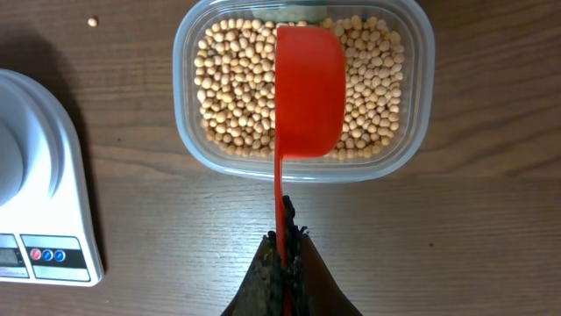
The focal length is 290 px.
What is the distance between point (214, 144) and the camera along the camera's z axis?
0.653 ft

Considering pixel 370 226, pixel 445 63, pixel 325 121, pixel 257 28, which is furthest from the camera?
pixel 370 226

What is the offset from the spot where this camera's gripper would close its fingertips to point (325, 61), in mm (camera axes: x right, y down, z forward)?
(20, -75, 24)

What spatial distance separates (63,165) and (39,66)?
0.102 metres

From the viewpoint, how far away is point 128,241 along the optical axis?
0.297 m

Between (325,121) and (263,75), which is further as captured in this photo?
(263,75)

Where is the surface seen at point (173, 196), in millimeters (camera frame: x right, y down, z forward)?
(-103, 39, 280)

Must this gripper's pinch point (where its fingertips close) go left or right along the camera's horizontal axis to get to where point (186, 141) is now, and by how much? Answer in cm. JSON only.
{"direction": "left", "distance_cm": 6.1}

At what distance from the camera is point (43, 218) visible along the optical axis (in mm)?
278

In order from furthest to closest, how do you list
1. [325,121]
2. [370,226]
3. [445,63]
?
[370,226]
[445,63]
[325,121]

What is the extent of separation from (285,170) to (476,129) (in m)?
0.167

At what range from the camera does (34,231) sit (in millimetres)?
284

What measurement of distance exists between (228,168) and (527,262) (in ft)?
0.885

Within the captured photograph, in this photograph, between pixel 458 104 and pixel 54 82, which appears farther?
pixel 54 82

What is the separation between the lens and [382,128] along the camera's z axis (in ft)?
0.631

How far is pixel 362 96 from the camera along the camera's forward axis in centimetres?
20.2

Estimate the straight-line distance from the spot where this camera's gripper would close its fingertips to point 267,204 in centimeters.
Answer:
17.4

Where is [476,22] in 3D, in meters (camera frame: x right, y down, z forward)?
(0.154, -0.104, 0.218)

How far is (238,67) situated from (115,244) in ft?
0.779

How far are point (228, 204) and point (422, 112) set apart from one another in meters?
0.184

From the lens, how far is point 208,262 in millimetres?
288

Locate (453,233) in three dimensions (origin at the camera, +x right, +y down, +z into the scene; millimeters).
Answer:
(155, 68, 249)

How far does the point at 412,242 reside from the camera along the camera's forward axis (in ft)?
0.840

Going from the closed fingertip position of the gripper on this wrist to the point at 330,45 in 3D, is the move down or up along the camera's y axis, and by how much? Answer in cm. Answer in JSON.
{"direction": "up", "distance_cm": 8.3}

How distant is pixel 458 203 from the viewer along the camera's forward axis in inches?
9.62

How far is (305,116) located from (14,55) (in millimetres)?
322

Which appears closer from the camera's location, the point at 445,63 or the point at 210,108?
the point at 210,108
